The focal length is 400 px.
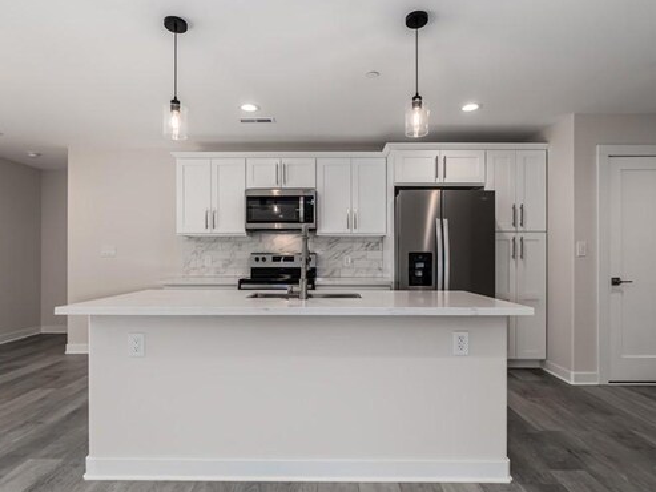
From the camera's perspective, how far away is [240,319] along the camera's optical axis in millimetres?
2022

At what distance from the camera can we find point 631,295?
353 centimetres

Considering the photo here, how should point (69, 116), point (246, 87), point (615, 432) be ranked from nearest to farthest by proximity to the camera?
point (615, 432) → point (246, 87) → point (69, 116)

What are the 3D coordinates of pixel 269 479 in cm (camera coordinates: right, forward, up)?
(-29, 196, -116)

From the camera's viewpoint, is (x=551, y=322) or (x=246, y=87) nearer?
(x=246, y=87)

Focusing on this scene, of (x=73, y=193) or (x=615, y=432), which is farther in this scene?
(x=73, y=193)

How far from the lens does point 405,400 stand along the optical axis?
6.54 ft

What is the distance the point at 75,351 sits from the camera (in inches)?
178

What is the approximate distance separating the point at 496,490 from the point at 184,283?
323 cm

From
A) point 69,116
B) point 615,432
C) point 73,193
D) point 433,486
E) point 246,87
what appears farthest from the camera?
point 73,193

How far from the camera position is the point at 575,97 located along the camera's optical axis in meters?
3.21

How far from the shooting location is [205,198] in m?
4.28

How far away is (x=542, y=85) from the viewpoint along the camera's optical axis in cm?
299

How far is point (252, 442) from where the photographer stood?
200 cm

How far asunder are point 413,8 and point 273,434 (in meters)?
2.25

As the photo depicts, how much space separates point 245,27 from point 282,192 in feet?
6.69

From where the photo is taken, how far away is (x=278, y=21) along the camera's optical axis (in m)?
2.19

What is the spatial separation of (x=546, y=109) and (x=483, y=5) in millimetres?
1802

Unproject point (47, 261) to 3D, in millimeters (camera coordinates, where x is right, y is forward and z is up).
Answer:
(-4042, 5821, -226)

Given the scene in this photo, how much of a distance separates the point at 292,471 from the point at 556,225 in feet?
10.6

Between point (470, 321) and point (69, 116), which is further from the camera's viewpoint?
point (69, 116)

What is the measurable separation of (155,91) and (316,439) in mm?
2714

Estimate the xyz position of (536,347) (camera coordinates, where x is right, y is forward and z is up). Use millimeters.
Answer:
(2025, 3870, -990)
